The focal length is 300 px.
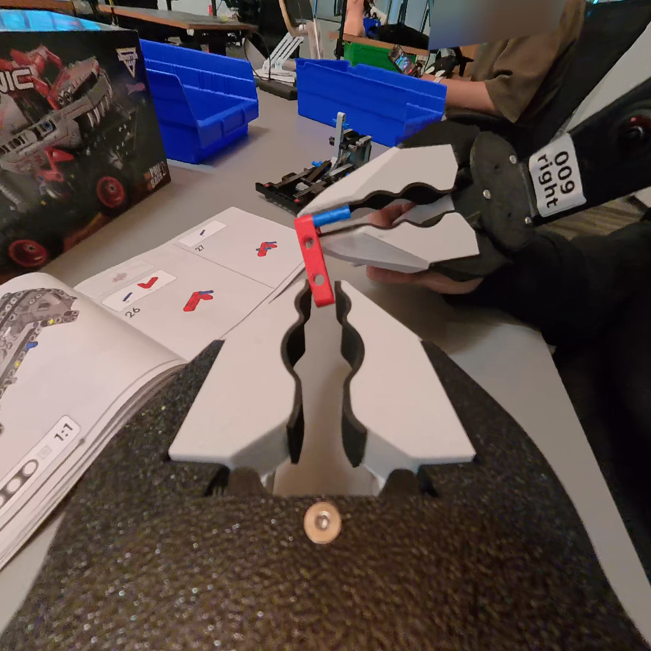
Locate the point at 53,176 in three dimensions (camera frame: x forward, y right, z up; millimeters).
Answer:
(231, -213, 117)

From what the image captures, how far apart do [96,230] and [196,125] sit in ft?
0.64

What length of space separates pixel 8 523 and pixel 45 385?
0.197 ft

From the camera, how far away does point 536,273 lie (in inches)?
9.94

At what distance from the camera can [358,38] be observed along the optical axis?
2005 millimetres

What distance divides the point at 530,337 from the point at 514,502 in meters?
0.25

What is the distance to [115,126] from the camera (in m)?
0.28

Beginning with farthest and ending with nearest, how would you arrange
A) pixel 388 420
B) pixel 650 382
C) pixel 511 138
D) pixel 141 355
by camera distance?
pixel 511 138 > pixel 650 382 > pixel 141 355 > pixel 388 420

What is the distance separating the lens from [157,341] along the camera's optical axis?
0.673 feet

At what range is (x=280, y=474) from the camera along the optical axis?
0.16 meters

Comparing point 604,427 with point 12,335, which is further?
point 604,427

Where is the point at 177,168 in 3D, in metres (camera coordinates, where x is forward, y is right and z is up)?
(0.403, -0.203, 0.215)

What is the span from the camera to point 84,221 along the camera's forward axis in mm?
268

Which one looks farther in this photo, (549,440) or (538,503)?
(549,440)

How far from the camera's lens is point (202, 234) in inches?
11.97

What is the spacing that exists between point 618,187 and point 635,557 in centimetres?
18.9

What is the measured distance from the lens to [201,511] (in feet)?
0.17

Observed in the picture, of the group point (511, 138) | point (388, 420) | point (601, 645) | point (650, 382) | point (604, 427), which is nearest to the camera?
point (601, 645)

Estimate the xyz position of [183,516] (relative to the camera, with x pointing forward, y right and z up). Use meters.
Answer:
(0.052, -0.024, -0.032)

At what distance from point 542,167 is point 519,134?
1.04 metres

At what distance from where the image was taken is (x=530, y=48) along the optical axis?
0.79 metres

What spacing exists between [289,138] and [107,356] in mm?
545

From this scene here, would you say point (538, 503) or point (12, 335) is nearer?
point (538, 503)
